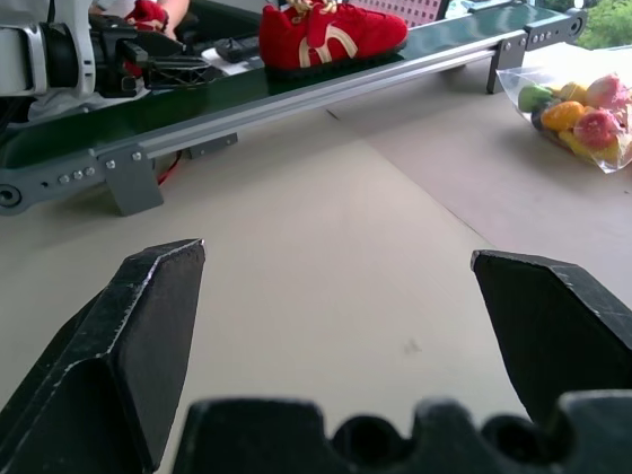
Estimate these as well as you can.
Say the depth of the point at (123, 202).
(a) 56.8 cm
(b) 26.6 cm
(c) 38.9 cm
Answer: c
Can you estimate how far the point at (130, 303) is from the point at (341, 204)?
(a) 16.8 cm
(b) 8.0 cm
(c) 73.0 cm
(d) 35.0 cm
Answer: d
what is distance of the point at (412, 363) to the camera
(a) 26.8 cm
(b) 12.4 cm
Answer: a
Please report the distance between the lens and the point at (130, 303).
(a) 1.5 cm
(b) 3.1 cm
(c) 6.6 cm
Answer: c
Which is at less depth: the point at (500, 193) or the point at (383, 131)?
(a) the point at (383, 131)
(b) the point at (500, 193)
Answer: b
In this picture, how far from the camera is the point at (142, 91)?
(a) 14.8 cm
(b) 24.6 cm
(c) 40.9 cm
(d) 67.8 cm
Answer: c
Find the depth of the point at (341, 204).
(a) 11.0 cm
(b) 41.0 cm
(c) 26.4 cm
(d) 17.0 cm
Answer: b
